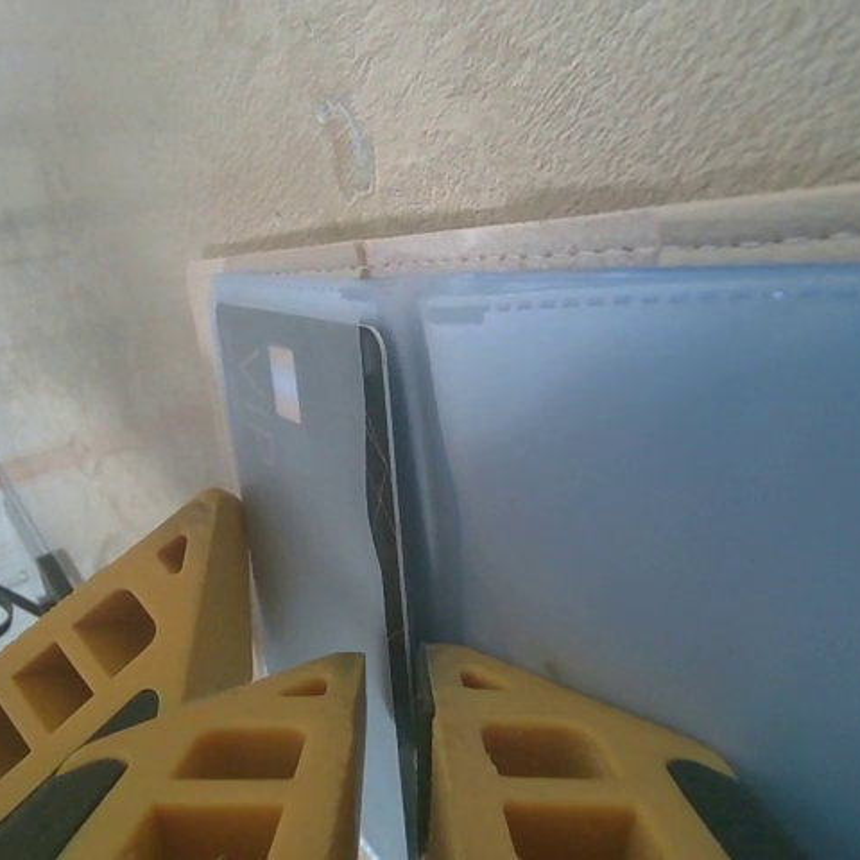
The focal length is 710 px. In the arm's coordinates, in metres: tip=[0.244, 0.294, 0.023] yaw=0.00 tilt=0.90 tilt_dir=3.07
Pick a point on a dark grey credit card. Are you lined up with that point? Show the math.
Dark grey credit card: pixel (310, 484)
Spot straight below the gripper: (412, 671)
Error right in the picture ≈ -0.027 m
Error up in the picture ≈ 0.016 m
Picture right, in the arm's axes = (cos(yaw), sin(yaw)) = (cos(0.00), sin(0.00)) = (1.000, 0.000)
Picture up, in the arm's axes = (-sin(yaw), cos(yaw)) = (0.000, 1.000)
Move = error right × picture right + error up × picture up = -0.027 × (1.000, 0.000) + 0.016 × (0.000, 1.000) = (-0.027, 0.016) m
Goal = tip + move = (0.244, 0.294) + (-0.027, 0.016) = (0.217, 0.310) m
Length of the move = √((-0.027)² + 0.016²) = 0.031 m
Lined up (within 0.02 m)? 0.031 ≥ 0.02, so no
